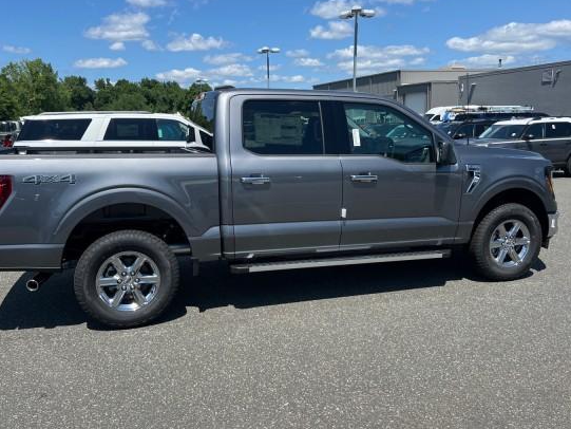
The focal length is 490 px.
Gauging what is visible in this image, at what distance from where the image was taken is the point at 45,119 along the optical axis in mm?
9784

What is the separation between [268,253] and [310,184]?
730mm

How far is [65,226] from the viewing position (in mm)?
3928

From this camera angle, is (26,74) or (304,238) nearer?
(304,238)

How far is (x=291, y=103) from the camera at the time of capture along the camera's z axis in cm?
454

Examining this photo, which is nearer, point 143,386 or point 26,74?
point 143,386

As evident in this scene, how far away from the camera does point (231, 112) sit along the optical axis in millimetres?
4391

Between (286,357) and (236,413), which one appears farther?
(286,357)

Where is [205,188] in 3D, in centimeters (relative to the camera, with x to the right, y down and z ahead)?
(-69, -22, 420)

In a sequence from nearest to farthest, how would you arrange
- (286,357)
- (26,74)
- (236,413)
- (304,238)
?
(236,413) → (286,357) → (304,238) → (26,74)

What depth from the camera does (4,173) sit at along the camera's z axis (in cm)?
374

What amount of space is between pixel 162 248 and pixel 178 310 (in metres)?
0.78

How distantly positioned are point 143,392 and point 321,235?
2.10 m

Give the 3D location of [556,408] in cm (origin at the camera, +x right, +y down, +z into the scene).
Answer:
(164, 117, 305)

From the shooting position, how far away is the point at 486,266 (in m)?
5.22

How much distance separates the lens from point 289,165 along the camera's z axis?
14.4 ft

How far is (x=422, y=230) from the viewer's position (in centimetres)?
491

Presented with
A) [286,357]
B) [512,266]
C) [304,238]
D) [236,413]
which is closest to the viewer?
[236,413]

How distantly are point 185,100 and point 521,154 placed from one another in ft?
212

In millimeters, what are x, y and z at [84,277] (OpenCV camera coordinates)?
(-1647, 515, 4000)

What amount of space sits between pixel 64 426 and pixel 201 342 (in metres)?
1.26

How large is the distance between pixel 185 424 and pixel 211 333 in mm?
1249

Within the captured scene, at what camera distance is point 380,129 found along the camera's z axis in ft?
15.8
